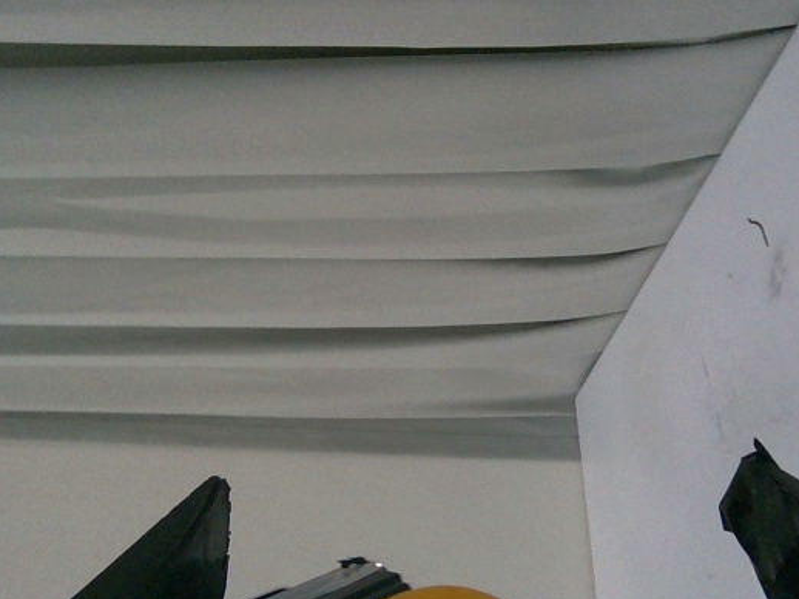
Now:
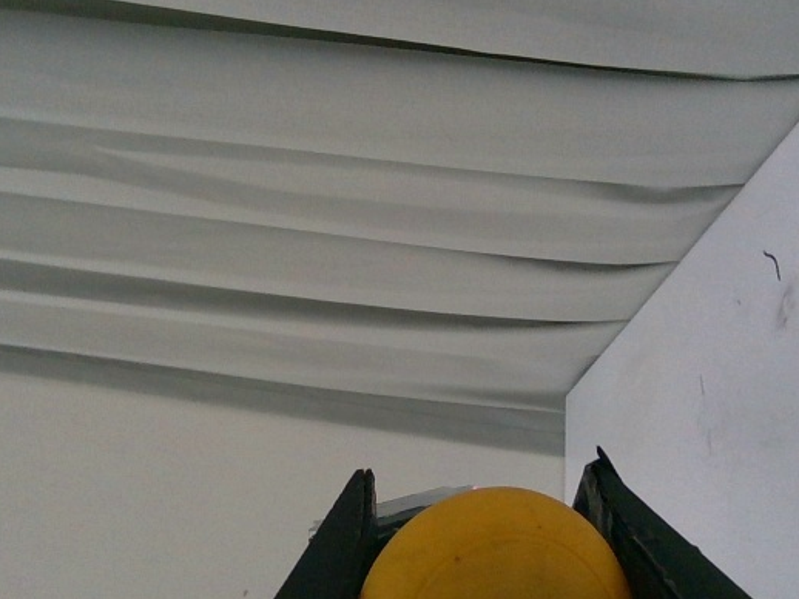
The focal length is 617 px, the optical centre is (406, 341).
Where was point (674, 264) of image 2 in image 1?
[663, 246]
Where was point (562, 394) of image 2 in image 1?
[571, 396]
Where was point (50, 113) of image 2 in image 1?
out of view
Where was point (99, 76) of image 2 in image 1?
[39, 124]
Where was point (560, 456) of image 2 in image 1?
[577, 460]
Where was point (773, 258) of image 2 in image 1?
[758, 224]
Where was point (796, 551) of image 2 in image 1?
out of view
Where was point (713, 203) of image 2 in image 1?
[692, 176]
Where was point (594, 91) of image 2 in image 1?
[545, 75]
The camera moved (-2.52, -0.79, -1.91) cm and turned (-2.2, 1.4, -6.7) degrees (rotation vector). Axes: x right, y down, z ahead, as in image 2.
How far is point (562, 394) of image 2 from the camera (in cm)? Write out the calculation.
In image 1: (571, 396)
Lens distortion: small
With the camera's turn undone = (571, 396) rotated by (2.2, -1.4, 6.7) degrees = (548, 390)
Disparity in x = 548 - 562 = -14 px
Pixels from centre = 548 - 406 = 142 px
Depth = (focal length * move right - pixels from centre * move ahead) / disparity = (617 * (-2.52) - 142 * (-1.91)) / (-14) = (-1554.84 - (-271.22)) / (-14) = -1283.62 / (-14) = 91.7 cm
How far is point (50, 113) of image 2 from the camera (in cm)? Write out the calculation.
In image 1: out of view, so can't triangulate
Depth ~ 41.8 cm
